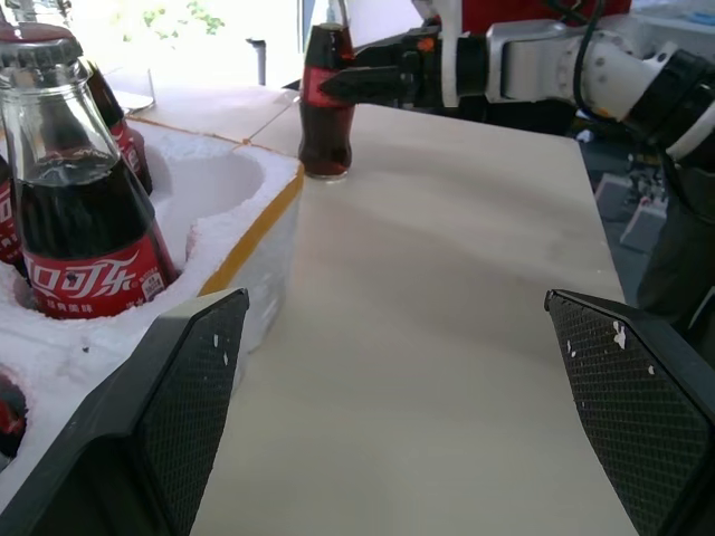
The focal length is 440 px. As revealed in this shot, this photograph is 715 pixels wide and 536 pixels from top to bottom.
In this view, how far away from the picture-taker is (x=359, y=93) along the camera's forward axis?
385 mm

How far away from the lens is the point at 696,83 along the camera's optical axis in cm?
30.1

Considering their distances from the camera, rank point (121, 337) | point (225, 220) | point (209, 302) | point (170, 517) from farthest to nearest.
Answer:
point (225, 220) → point (121, 337) → point (209, 302) → point (170, 517)

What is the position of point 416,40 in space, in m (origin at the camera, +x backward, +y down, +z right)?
(-0.357, -0.188, 0.048)

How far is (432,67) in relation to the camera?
35.3 centimetres

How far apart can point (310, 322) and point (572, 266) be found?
0.783 ft

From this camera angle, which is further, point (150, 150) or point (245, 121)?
point (245, 121)

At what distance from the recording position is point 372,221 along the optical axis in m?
0.414

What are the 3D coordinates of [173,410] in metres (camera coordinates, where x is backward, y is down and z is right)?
(-0.065, 0.021, -0.027)

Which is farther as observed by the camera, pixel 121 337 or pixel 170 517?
pixel 121 337

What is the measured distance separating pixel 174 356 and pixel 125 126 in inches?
9.07

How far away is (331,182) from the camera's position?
1.532 ft

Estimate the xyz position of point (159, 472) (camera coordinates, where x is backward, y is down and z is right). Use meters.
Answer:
(-0.061, 0.029, -0.028)

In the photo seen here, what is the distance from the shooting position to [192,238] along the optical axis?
0.198 m

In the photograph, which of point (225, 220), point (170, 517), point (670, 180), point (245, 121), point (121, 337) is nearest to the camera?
point (170, 517)

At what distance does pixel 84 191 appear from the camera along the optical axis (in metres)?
0.154

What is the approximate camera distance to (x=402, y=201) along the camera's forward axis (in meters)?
0.445

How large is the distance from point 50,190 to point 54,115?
0.083 ft

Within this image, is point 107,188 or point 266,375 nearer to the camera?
point 107,188

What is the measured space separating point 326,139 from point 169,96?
0.320 metres

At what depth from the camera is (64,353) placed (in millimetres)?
138

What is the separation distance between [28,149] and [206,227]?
7.3 cm

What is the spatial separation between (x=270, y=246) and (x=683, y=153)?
0.305 m
